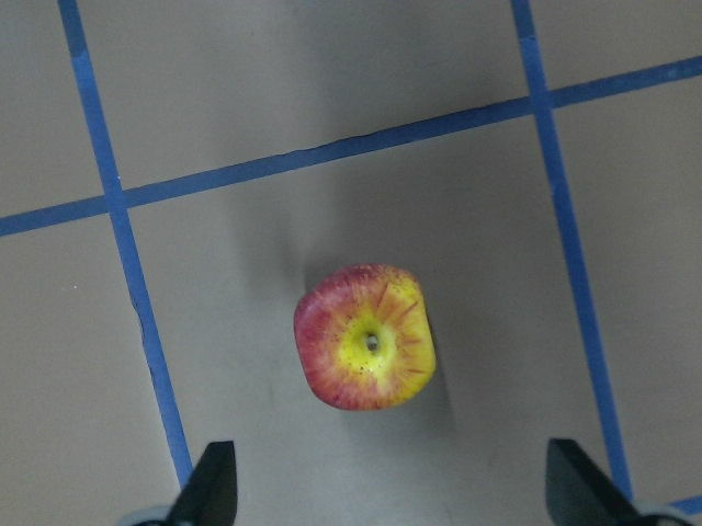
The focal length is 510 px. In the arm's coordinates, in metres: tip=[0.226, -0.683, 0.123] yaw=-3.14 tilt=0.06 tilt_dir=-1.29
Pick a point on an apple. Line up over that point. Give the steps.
Apple: pixel (366, 338)
Where the gripper would land: (384, 386)
Error right in the image ≈ -0.007 m
Error up in the image ≈ 0.021 m
Image right, in the arm's axes = (cos(yaw), sin(yaw)) = (cos(-3.14), sin(-3.14)) = (-1.000, -0.002)
Image up, in the arm's axes = (-sin(yaw), cos(yaw)) = (0.002, -1.000)
Move = error right · image right + error up · image up = -0.007 · (-1.000, -0.002) + 0.021 · (0.002, -1.000) = (0.007, -0.021) m
Target = tip + move = (0.226, -0.683) + (0.007, -0.021) = (0.233, -0.704) m
Distance to move = √(0.007² + (-0.021)²) = 0.022 m
Already lined up (within 0.02 m)? 0.022 ≥ 0.02, so no
